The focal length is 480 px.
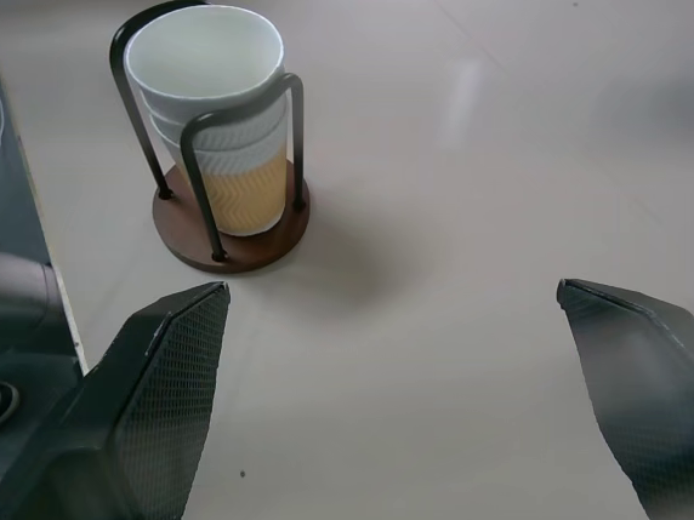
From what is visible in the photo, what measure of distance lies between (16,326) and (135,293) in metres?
0.29

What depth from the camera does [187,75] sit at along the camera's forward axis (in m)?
0.22

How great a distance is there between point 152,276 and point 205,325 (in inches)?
8.61

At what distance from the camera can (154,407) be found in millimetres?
67

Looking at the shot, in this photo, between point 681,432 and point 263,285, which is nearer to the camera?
point 681,432

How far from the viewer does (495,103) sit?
0.39 meters

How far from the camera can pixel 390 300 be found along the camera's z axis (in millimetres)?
292

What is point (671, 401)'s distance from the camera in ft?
0.23

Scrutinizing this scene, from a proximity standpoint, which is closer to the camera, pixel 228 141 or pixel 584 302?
pixel 584 302

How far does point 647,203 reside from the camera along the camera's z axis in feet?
1.14

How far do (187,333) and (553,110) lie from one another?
395 millimetres

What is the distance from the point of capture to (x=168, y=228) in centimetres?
30.2

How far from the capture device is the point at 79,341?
267mm

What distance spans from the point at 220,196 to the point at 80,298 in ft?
0.34

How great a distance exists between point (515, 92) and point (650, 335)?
1.233 feet

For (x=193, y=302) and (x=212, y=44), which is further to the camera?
(x=212, y=44)

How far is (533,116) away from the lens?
38.8cm

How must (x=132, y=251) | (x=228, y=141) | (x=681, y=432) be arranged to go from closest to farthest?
(x=681, y=432), (x=228, y=141), (x=132, y=251)

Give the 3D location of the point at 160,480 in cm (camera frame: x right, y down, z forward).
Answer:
(-2.6, 3.1, 6.8)

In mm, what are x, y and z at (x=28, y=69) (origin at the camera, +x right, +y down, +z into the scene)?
(-254, -152, 377)

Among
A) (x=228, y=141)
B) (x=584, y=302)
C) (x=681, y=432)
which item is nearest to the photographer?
(x=681, y=432)

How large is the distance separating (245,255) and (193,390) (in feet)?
0.72

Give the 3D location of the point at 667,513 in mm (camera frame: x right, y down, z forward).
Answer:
(47, 37, 70)
